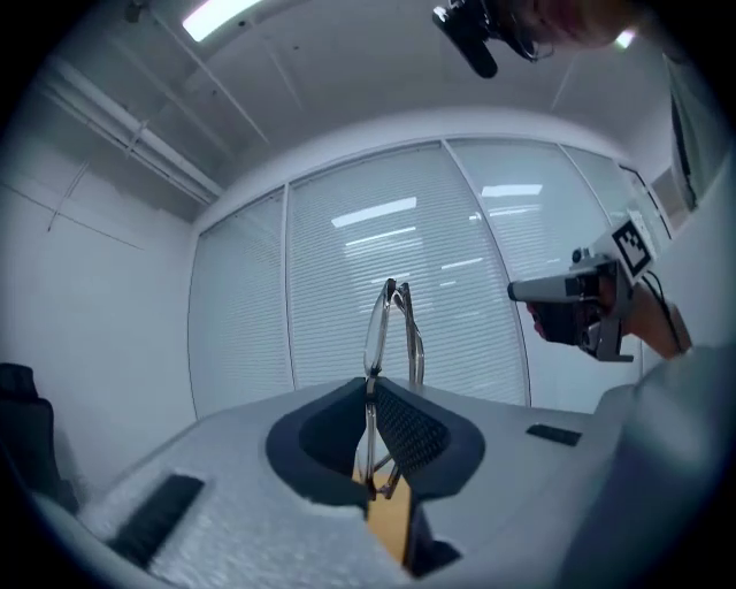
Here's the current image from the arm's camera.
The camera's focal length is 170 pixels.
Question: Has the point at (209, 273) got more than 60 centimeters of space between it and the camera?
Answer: Yes

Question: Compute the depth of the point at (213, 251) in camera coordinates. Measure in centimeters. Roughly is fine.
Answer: Looks like 114 centimeters.

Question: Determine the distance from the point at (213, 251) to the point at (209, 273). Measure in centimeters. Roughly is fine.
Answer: approx 20 centimeters

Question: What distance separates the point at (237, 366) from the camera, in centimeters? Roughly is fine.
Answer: Close to 87 centimeters.

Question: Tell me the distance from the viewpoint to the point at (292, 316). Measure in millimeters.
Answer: Maybe 856 millimeters.

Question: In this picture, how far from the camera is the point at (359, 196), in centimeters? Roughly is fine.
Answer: Its depth is about 94 centimeters.

